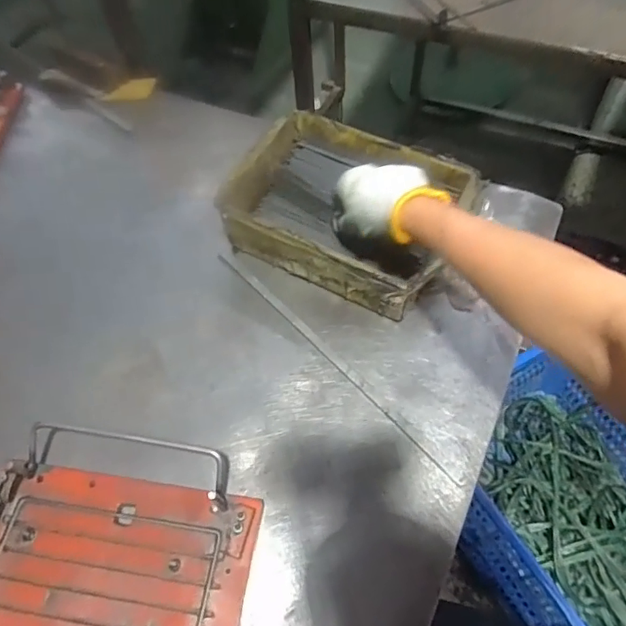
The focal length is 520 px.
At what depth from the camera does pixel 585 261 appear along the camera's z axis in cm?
33.7

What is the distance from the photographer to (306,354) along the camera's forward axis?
0.539m

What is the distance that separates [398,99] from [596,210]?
71.9 centimetres

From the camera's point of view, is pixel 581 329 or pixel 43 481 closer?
pixel 581 329

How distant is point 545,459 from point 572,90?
1052 millimetres

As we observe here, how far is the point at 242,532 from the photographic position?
0.433 m

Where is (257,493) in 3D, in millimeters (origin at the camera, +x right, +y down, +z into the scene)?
(-50, 161, 470)

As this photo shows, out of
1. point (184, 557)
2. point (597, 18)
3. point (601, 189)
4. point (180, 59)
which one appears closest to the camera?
point (184, 557)

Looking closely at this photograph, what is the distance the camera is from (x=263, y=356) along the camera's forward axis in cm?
53.8

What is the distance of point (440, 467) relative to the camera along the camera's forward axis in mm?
478

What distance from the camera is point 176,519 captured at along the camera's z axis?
0.454m

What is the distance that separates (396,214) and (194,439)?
277mm

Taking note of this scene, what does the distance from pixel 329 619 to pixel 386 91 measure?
1.689 m

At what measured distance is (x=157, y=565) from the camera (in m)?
0.433

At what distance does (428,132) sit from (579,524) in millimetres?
1098

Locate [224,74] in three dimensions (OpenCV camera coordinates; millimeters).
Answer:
(-315, -848, 1867)

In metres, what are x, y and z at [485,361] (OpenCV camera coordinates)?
(0.175, 0.049, 0.532)

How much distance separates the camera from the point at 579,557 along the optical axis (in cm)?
98.5

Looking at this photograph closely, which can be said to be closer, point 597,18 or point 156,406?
point 156,406

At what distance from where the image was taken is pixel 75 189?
26.68 inches

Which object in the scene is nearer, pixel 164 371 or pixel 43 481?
pixel 43 481

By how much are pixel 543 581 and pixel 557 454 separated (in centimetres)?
38.2

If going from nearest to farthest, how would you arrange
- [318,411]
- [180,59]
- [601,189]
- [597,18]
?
[318,411] < [597,18] < [601,189] < [180,59]
